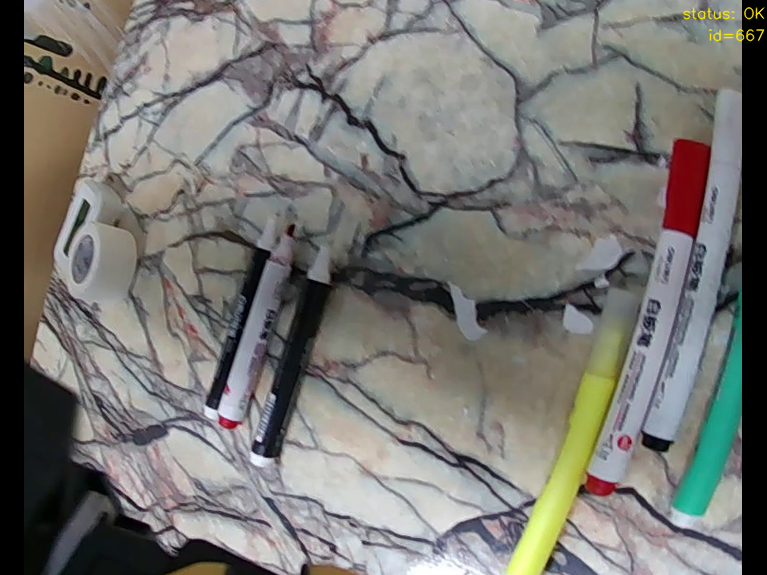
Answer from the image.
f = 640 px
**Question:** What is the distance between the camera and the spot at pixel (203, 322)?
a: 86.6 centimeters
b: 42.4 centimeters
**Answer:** b

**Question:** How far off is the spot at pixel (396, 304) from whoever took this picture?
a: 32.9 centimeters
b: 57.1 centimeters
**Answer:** a

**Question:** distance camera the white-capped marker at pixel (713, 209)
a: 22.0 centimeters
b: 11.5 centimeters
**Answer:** a

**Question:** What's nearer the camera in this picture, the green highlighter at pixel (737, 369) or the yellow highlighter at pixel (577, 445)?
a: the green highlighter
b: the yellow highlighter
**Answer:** a

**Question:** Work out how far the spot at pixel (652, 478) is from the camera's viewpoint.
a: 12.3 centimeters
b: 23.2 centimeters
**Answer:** b

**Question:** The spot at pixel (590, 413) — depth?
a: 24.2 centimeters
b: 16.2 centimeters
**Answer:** a

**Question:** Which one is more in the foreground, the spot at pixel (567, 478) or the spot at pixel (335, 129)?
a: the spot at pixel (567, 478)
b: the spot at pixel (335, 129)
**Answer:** a

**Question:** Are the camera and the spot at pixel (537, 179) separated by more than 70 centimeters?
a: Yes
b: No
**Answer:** b

